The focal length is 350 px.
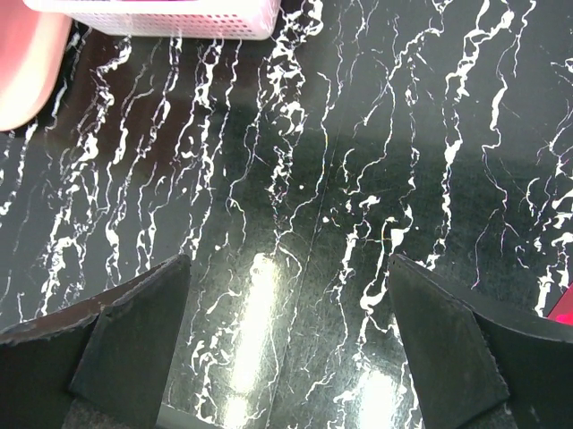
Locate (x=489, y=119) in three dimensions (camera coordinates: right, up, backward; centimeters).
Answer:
(21.3, 10.6, -37.2)

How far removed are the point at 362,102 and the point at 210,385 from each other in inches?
14.78

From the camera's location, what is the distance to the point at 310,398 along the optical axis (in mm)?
374

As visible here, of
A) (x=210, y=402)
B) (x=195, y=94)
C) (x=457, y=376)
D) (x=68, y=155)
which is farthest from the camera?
(x=68, y=155)

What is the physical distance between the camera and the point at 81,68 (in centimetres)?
53.5

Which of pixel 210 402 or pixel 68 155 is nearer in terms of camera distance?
pixel 210 402

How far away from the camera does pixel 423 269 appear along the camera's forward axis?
122 millimetres

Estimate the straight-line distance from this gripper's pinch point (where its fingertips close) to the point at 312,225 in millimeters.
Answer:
256

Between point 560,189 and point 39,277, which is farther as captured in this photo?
point 39,277

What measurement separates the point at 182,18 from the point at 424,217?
36.1 cm

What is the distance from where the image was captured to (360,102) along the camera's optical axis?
1.353 ft

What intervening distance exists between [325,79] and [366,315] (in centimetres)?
28.2

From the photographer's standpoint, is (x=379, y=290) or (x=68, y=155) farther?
(x=68, y=155)

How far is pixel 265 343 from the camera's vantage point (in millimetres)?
395

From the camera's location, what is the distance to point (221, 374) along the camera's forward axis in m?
0.403

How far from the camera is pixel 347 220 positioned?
394 millimetres

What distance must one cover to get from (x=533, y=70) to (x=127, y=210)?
1.676 feet

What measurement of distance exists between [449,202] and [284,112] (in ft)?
0.724

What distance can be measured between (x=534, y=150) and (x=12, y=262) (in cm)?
69.0

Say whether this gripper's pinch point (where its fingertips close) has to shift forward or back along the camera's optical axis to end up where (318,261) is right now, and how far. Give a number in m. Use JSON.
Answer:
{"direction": "forward", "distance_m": 0.246}

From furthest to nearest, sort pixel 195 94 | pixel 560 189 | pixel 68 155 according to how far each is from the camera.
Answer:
pixel 68 155 > pixel 195 94 > pixel 560 189

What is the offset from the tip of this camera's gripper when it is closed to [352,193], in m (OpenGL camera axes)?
(0.072, 0.048, -0.248)

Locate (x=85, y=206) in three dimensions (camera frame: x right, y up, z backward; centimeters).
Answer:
(-28.9, 1.7, -49.1)

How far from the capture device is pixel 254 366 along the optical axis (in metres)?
0.394

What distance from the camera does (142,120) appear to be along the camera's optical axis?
48.9 centimetres

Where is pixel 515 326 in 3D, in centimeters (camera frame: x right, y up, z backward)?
(4.8, -2.3, -7.4)

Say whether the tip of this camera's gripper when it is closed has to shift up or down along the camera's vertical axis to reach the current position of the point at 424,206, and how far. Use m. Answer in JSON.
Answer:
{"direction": "up", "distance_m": 0.033}
